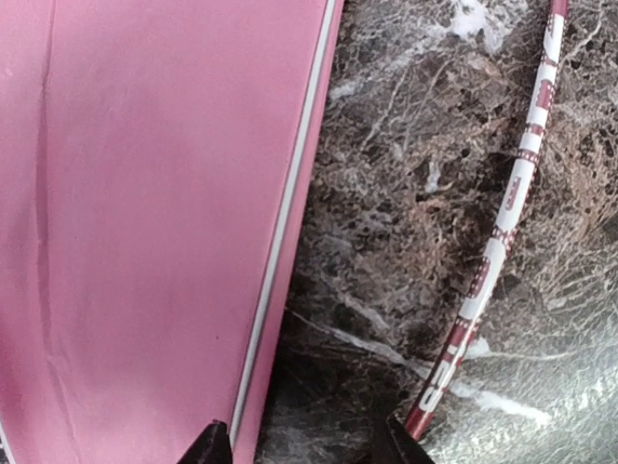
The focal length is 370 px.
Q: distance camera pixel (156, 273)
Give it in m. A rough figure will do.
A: 0.12
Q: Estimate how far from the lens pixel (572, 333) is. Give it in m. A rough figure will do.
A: 0.10
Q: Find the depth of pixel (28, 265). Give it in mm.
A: 134
